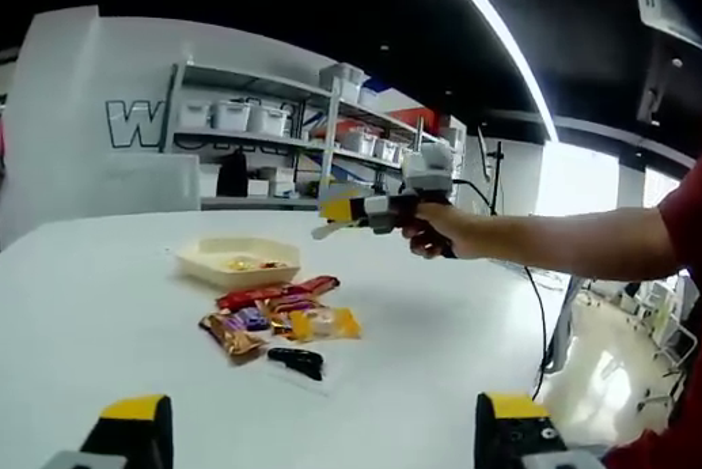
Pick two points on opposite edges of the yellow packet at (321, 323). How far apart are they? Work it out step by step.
Physical size ≈ 7.6 cm
Opposite edges: (290, 325), (357, 321)
Size in pixels = √((357 - 290)² + (325 - 321)²) = 67 px
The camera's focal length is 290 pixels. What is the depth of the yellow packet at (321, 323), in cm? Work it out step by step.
Distance from the camera = focal length · physical size / size in pixels = 290 · 7.6 / 67 = 32.9 cm
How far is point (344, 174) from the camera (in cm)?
322.9
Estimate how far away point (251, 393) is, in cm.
20.5
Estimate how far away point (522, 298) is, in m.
0.499
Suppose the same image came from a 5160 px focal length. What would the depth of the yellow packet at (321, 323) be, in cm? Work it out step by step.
Distance from the camera = focal length · physical size / size in pixels = 5160 · 7.6 / 67 = 585.3 cm
